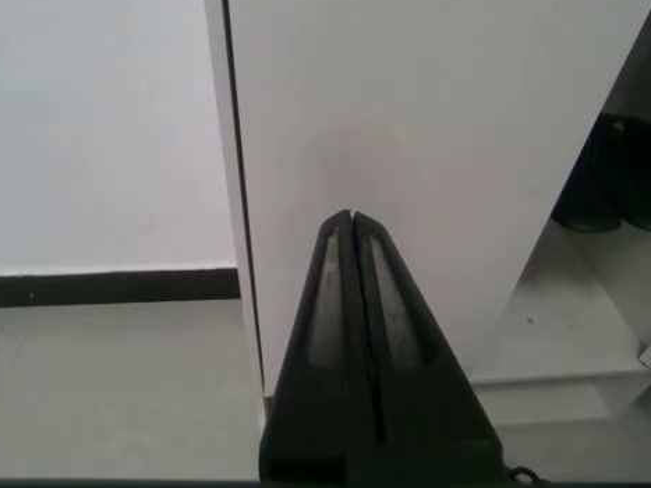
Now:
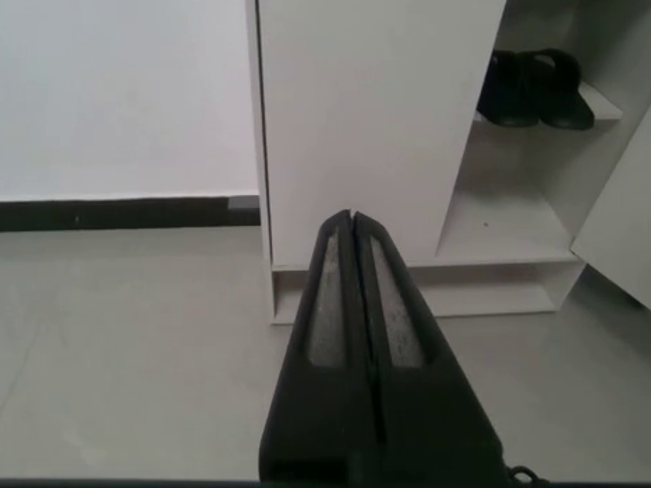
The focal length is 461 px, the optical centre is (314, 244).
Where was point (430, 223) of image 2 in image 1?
[466, 346]
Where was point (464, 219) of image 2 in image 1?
[502, 313]
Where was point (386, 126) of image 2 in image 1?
[415, 248]
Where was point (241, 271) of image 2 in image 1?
[226, 364]
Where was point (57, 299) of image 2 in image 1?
out of view
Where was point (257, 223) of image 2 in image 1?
[246, 298]
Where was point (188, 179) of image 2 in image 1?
[162, 251]
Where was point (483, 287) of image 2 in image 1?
[522, 392]
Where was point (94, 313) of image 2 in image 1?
[41, 426]
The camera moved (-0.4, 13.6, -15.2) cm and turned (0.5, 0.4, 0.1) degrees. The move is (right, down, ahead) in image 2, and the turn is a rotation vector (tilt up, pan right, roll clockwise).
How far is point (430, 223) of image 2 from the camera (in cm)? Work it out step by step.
Same point in image 1: (466, 346)
Lens distortion: small
Corrected for the turn = (466, 346) rotated by (-0.5, -0.4, -0.1) degrees = (463, 350)
Parallax in y = 350 - 223 = 127 px
Pixels from centre = 350 - 244 = 106 px
Depth = (focal length * move down - pixels from centre * move ahead) / parallax = (461 * 13.6 - 106 * (-15.2)) / 127 = (6269.6 - (-1611.2)) / 127 = 7880.8 / 127 = 62.1 cm
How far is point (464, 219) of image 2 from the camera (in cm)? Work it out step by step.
Same point in image 1: (502, 313)
Lens distortion: small
Corrected for the turn = (502, 313) rotated by (-0.5, -0.4, -0.1) degrees = (499, 317)
Parallax in y = 317 - 219 = 98 px
Pixels from centre = 317 - 244 = 73 px
Depth = (focal length * move down - pixels from centre * move ahead) / parallax = (461 * 13.6 - 73 * (-15.2)) / 98 = (6269.6 - (-1109.6)) / 98 = 7379.2 / 98 = 75.3 cm
